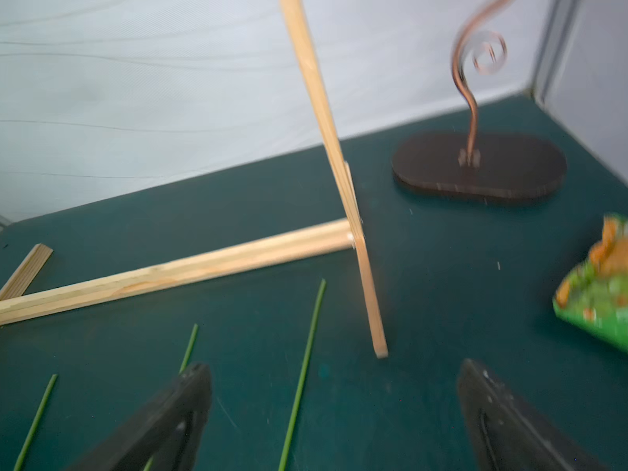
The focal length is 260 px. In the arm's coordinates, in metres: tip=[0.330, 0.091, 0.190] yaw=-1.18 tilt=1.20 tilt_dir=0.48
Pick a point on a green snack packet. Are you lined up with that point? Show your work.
Green snack packet: pixel (627, 295)
Where the gripper would land if lowered vertically: (376, 441)
Error right in the picture: about 0.218 m
Error up in the picture: about 0.083 m
Picture right, in the arm's axes = (cos(yaw), sin(yaw)) = (cos(-1.18), sin(-1.18)) = (0.381, -0.925)
Picture up, in the arm's axes = (-sin(yaw), cos(yaw)) = (0.925, 0.381)
Move = error right * picture right + error up * picture up = 0.218 * (0.381, -0.925) + 0.083 * (0.925, 0.381) = (0.160, -0.170) m
Target = tip + move = (0.330, 0.091) + (0.160, -0.170) = (0.490, -0.079) m
Distance to move = sqrt(0.160^2 + (-0.170)^2) = 0.233 m
Lined up (within 0.02 m)? 0.233 >= 0.02, so no
